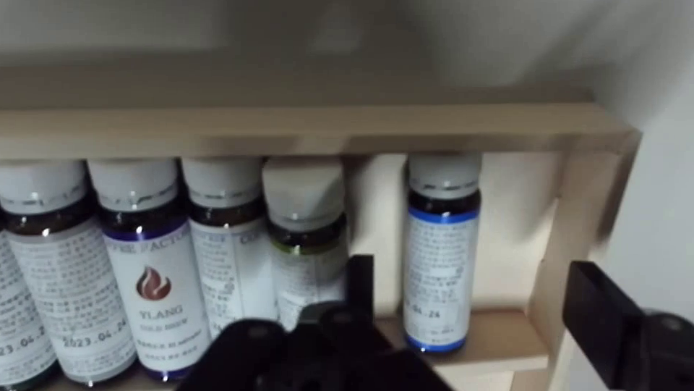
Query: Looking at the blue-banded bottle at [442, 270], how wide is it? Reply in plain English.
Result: I'd put it at 2.3 cm.
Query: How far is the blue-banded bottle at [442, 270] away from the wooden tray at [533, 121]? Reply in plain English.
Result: About 5.2 cm apart.
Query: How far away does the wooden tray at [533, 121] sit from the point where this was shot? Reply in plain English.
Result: Roughly 15.1 cm.
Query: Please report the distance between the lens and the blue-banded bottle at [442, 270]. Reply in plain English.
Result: Maybe 16.6 cm.
